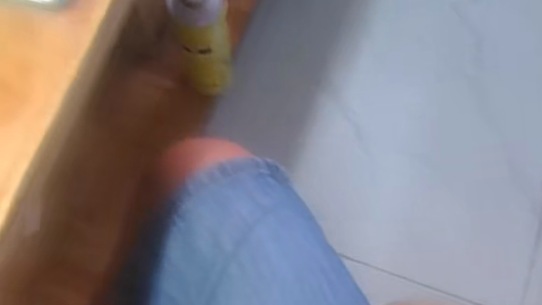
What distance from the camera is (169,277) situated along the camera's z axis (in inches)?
16.09

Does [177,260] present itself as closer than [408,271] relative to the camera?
Yes

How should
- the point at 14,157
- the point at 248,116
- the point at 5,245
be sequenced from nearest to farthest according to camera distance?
the point at 14,157, the point at 5,245, the point at 248,116

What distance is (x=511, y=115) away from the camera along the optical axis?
953mm

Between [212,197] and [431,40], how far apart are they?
660 millimetres

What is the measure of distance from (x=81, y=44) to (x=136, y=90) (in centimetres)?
57.8

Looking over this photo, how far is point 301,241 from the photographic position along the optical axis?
0.41 meters

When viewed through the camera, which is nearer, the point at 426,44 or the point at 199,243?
the point at 199,243

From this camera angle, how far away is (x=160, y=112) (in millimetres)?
835

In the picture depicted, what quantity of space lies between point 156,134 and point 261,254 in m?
0.47

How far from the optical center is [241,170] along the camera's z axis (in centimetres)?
43.3

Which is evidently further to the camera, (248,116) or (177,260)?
(248,116)

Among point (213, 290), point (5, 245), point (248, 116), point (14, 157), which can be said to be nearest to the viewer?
point (14, 157)

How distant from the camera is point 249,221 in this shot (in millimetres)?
406

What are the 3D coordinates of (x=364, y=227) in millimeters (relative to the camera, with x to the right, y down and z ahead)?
(146, 117, 929)

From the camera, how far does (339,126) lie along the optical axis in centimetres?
95.0

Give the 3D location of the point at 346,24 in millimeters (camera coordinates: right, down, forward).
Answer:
(118, -201, 948)

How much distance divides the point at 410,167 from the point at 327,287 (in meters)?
0.58

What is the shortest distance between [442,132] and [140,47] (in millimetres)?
486

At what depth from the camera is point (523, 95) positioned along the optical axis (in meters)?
0.96

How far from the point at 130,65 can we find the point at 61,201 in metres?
0.20

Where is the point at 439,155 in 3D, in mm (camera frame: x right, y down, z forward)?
(266, 5, 946)

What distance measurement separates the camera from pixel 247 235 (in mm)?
401
